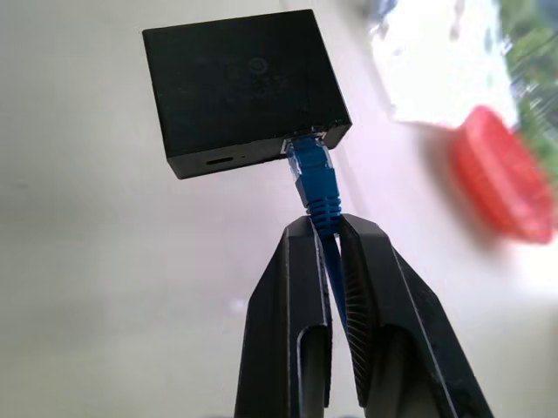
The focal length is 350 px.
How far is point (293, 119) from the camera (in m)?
0.098
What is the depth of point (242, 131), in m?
0.095
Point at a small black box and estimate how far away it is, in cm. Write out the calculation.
Pixel: (245, 84)
Endpoints: (157, 105), (332, 72)
Apparent size = sqrt((332 - 157)^2 + (105 - 72)^2) = 178 px
Physical size ≈ 5.2 cm
Distance = focal length * physical size / apparent size = 350 * 5.2 / 178 = 10.2 cm
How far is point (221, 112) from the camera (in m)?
0.095
